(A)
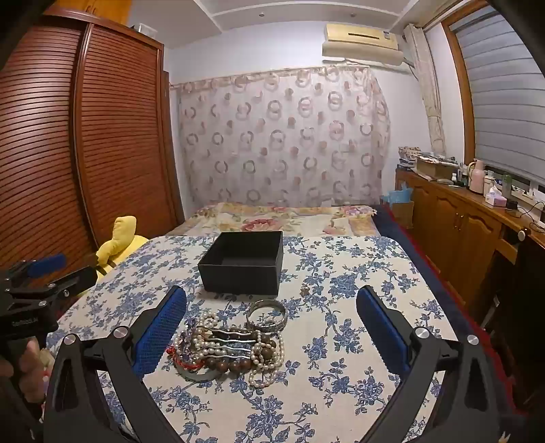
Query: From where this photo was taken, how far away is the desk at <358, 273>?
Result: approximately 36cm
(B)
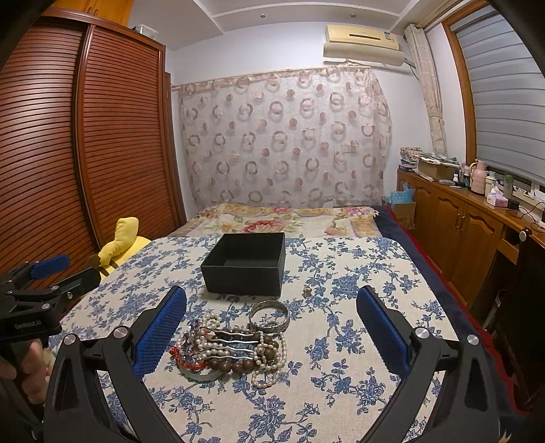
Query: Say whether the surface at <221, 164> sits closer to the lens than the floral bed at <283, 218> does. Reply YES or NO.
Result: NO
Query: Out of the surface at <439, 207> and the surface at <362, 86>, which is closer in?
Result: the surface at <439, 207>
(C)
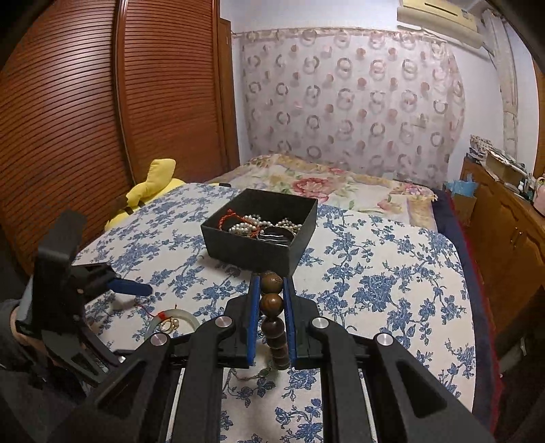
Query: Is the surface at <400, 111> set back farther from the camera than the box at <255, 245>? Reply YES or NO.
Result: YES
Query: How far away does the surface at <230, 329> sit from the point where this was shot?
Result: approximately 7cm
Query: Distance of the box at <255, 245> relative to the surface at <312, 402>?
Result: approximately 18cm
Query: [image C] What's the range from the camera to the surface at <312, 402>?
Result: approximately 14cm
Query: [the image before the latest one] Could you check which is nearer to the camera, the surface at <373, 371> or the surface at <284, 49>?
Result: the surface at <373, 371>
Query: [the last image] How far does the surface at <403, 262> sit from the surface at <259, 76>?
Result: approximately 231cm
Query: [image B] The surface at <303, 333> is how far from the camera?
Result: approximately 25cm
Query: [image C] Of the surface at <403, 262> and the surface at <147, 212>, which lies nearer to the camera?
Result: the surface at <403, 262>
